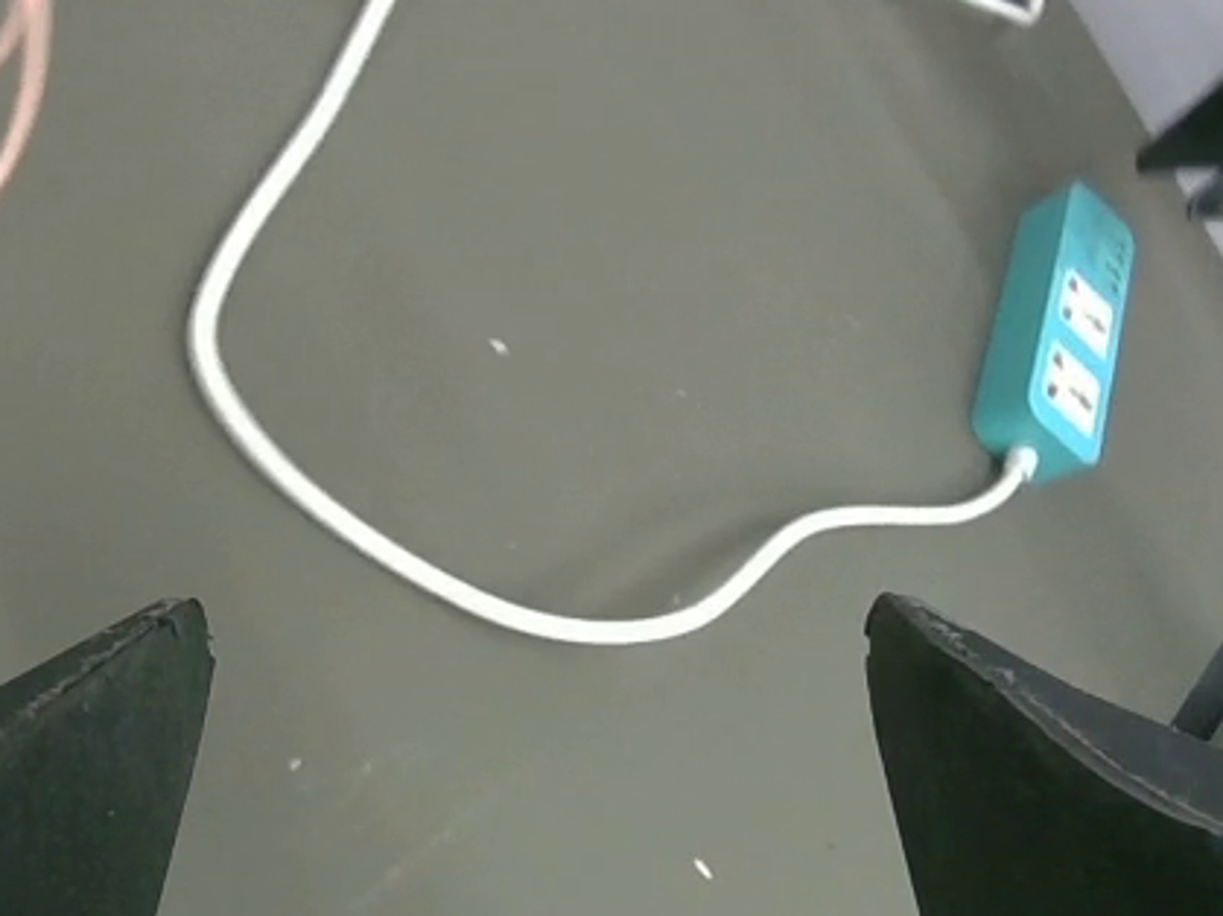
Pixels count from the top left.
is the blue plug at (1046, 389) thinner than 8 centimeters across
yep

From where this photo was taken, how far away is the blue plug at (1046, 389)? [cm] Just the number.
49.9

